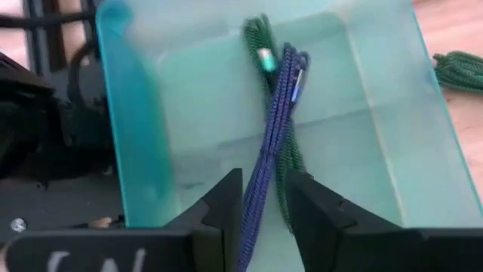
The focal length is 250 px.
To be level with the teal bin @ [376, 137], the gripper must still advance 87 mm.
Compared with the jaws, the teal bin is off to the right.
